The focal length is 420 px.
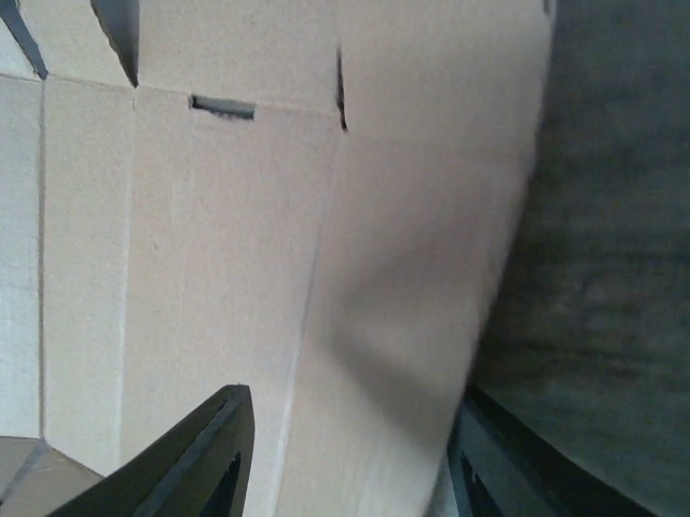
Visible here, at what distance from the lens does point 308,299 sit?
0.400ft

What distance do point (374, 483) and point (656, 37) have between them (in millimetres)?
123

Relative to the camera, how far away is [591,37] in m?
0.08

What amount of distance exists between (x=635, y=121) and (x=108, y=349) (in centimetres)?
19.3

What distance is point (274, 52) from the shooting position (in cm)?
11.5

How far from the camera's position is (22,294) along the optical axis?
19.0 centimetres

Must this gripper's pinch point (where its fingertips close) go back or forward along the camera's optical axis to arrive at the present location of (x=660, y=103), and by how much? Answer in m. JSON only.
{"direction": "back", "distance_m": 0.021}

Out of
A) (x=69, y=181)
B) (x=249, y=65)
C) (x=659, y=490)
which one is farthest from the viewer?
(x=69, y=181)

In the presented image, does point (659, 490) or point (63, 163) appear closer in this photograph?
point (659, 490)

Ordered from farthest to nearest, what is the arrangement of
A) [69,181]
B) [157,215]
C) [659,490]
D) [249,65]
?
[69,181], [157,215], [249,65], [659,490]

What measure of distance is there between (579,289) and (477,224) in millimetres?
25

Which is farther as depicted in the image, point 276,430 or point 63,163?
point 63,163

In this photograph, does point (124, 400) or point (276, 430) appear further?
point (124, 400)

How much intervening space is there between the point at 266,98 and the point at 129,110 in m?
0.06

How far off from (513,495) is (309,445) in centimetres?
7.9

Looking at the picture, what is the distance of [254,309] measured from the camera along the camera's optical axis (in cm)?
13.3

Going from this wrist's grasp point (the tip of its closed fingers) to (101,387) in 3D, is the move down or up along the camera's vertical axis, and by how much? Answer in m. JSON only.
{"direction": "down", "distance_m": 0.022}

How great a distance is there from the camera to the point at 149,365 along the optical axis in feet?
0.54

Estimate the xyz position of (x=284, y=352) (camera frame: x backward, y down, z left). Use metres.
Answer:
(-0.129, 0.029, 0.018)

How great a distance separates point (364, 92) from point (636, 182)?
62 mm

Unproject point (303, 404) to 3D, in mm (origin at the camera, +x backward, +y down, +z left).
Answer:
(-129, 45, 12)

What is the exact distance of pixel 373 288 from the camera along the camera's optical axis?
11.0 cm

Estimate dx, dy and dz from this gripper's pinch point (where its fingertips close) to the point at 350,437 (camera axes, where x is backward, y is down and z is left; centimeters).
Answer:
(-2.6, 1.8, -0.1)

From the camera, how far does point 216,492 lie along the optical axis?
7.7cm

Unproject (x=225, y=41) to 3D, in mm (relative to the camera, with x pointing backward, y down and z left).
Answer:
(-123, -64, 34)

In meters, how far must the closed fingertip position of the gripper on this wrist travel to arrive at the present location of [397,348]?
0.02

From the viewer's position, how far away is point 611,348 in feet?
0.28
